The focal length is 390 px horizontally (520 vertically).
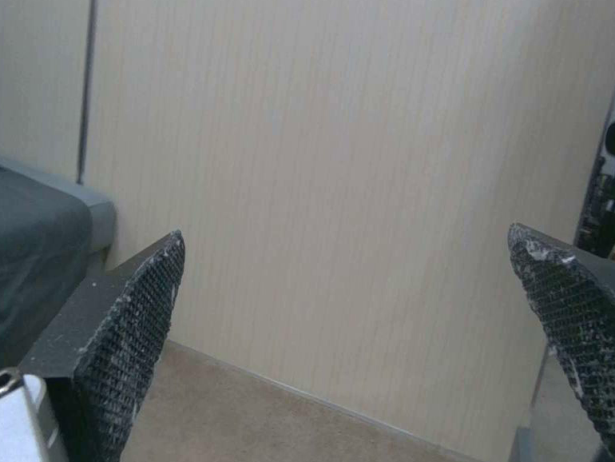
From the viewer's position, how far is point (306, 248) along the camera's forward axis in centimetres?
103.9

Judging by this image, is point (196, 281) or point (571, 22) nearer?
point (571, 22)

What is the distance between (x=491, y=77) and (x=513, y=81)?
0.164ft

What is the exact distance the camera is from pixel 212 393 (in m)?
1.002

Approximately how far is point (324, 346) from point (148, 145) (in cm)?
64.1

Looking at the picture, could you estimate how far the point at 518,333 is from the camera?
965 mm

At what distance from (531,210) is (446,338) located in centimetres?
31.3

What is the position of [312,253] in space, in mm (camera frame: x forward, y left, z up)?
(1037, -15, -46)

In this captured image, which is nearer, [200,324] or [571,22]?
[571,22]

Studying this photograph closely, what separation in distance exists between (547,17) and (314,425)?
0.908m

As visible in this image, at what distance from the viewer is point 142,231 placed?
1124mm

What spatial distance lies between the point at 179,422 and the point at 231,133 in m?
0.548

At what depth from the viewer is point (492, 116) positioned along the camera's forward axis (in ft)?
2.984

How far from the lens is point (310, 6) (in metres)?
0.954

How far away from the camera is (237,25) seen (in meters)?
0.994

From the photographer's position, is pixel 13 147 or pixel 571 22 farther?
pixel 13 147

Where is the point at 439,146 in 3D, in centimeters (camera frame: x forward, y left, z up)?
(94.1, -32.2, 15.3)

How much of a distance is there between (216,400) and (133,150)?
1.855 ft

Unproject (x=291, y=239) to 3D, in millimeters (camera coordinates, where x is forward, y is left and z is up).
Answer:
(1044, 43, -18)

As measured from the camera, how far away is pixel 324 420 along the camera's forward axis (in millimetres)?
1027

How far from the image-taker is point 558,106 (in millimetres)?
880
